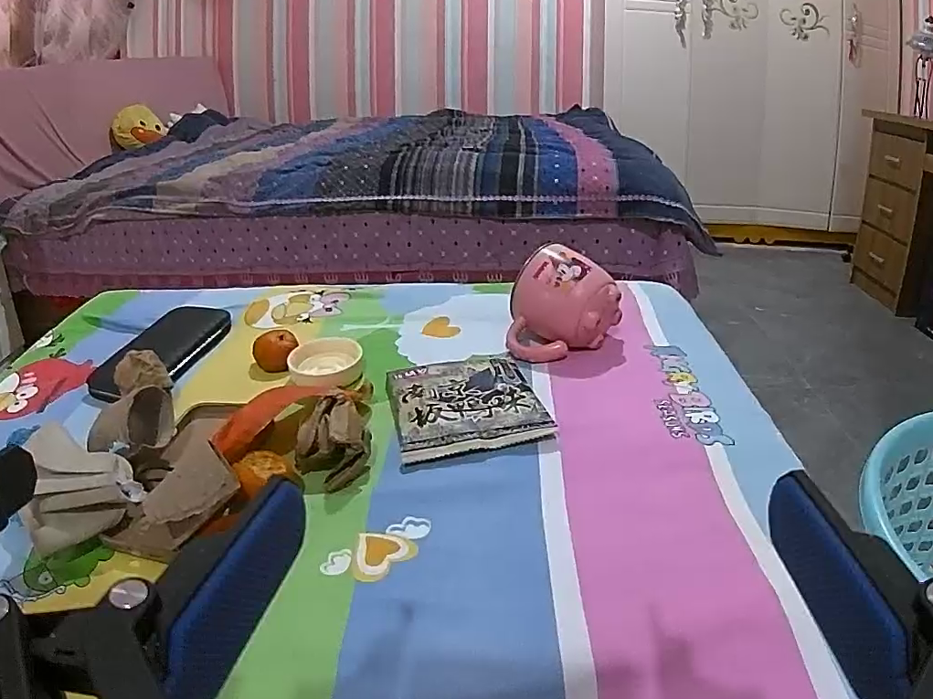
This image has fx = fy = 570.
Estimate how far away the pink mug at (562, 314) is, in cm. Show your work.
Physical size ≈ 8.7 cm
Edges: (515, 281), (602, 343)
Size in pixels = √((602 - 515)² + (343 - 281)²) = 107 px
Depth = focal length · physical size / size in pixels = 570 · 8.7 / 107 = 46.3 cm
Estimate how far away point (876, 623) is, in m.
0.063
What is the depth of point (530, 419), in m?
0.356
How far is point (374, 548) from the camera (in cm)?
26.5
